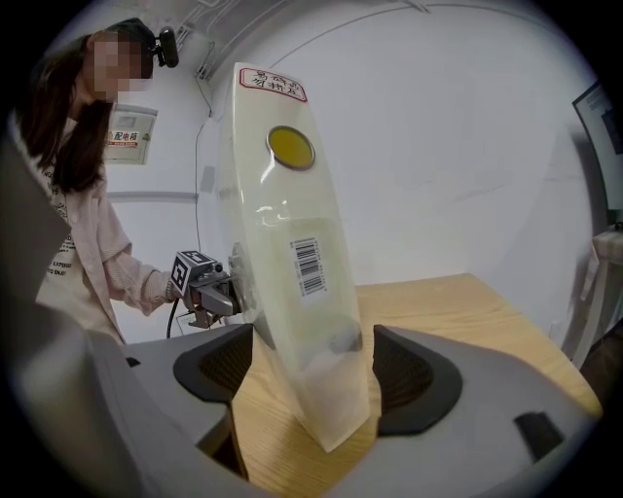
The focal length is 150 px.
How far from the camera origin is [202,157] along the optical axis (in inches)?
31.37

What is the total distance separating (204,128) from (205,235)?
83.8 cm

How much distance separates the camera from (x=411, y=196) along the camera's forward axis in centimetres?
39.2

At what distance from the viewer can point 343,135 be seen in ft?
1.504

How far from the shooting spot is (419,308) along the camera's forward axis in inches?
12.13

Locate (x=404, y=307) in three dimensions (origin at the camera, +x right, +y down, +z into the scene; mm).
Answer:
(239, 153, 331)

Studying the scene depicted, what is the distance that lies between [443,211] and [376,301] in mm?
341

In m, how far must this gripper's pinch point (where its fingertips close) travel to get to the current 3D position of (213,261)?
0.303

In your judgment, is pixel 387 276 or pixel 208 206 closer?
pixel 387 276

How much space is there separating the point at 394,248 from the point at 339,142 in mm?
430

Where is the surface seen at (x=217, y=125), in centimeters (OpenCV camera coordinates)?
(-71.0, -92.3, 78.8)

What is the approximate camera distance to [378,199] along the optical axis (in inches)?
17.57

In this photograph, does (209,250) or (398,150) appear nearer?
(398,150)

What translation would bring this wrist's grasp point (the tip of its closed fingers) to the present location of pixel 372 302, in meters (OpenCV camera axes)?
(0.183, 0.103, 0.294)

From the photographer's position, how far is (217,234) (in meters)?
0.830

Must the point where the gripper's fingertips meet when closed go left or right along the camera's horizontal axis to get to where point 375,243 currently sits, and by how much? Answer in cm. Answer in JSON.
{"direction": "right", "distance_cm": 21.9}

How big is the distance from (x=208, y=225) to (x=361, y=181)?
0.951 m

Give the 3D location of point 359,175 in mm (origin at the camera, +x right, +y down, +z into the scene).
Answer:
(162, -254, 461)

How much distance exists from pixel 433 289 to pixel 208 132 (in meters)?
1.560

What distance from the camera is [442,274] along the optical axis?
0.377m

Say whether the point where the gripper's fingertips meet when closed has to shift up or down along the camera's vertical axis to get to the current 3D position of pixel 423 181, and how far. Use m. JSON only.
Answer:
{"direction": "up", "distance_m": 0.262}

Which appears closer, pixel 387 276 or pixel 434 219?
pixel 434 219

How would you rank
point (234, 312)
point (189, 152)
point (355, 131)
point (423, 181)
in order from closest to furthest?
point (234, 312) → point (423, 181) → point (355, 131) → point (189, 152)

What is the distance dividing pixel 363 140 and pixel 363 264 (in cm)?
44.0

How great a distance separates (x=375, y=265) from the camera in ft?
1.592

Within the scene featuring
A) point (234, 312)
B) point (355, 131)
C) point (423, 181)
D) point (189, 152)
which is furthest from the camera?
point (189, 152)

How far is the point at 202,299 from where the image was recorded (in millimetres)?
228
